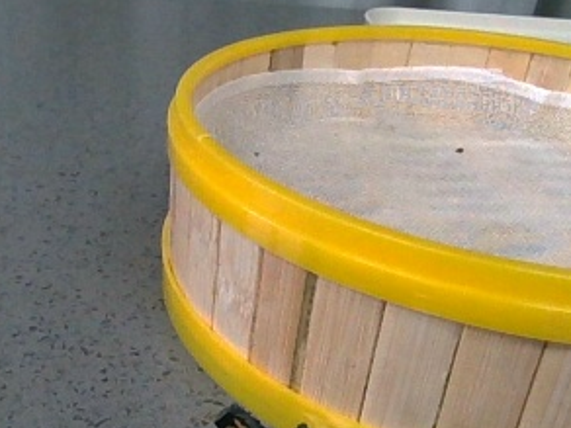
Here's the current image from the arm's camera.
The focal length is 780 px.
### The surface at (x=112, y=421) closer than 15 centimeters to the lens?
No.

